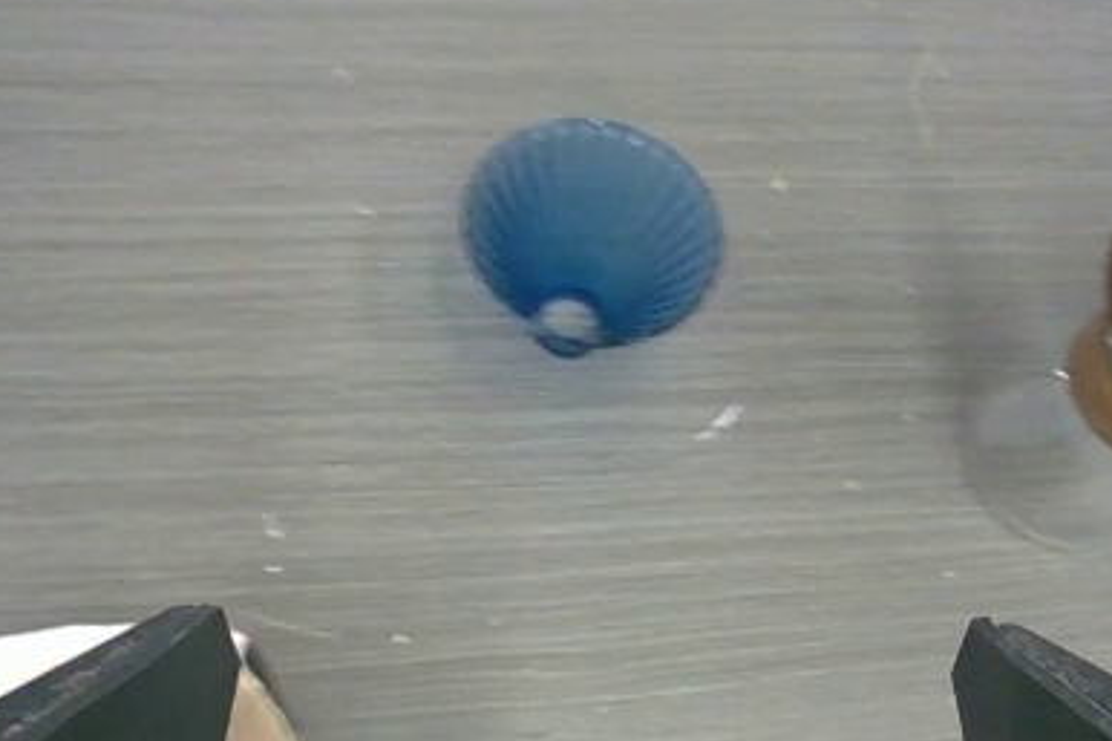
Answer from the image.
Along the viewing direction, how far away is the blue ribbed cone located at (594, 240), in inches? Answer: 19.3 inches
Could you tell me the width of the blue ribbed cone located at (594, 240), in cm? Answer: 8.6 centimeters
